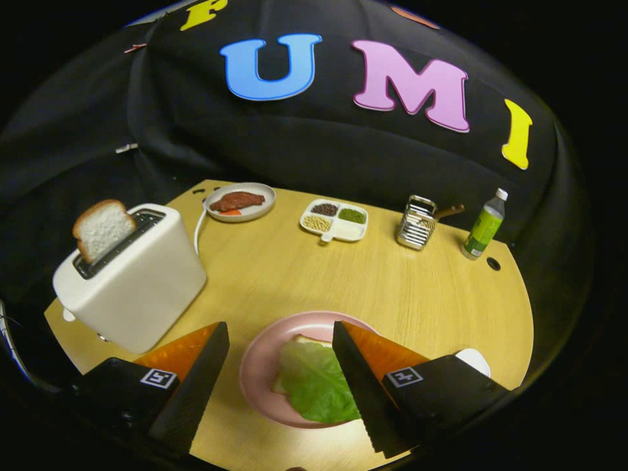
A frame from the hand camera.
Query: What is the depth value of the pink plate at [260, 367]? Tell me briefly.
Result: 8.7 in, roughly.
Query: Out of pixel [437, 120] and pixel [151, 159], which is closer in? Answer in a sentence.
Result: I'd say pixel [437, 120].
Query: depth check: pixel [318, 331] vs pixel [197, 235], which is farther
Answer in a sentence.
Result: Pixel [197, 235] is the more distant one.
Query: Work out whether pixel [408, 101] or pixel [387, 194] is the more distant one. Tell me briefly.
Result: Pixel [387, 194], by depth.
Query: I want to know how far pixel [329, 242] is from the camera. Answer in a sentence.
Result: I'd estimate 19.0 in.
